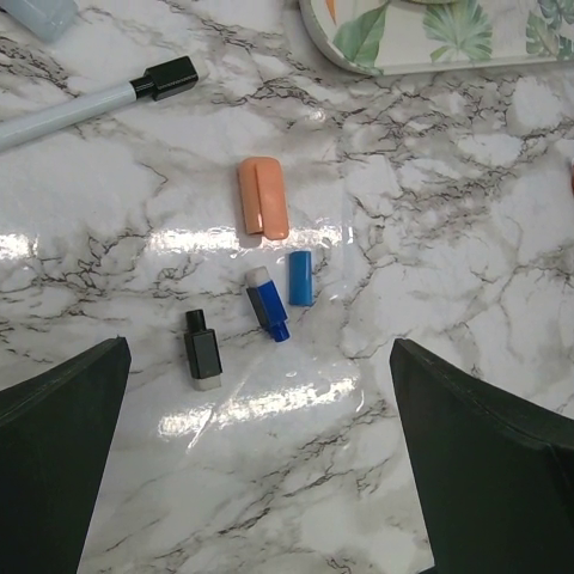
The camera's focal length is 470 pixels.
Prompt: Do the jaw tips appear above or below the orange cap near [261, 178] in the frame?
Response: below

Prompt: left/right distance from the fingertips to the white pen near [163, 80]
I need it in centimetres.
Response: 5 cm left

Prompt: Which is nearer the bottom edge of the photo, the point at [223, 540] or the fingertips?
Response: the point at [223, 540]

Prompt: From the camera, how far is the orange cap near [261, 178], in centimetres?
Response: 24 cm

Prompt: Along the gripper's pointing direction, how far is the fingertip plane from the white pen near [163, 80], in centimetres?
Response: 14 cm

